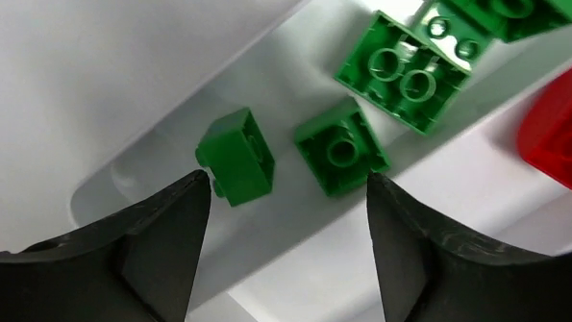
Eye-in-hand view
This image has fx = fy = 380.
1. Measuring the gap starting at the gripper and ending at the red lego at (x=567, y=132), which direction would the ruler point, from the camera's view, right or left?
right
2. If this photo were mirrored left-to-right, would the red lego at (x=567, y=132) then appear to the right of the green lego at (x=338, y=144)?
no
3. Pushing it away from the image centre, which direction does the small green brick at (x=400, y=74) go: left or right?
right
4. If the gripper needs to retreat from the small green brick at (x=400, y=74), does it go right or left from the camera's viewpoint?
left
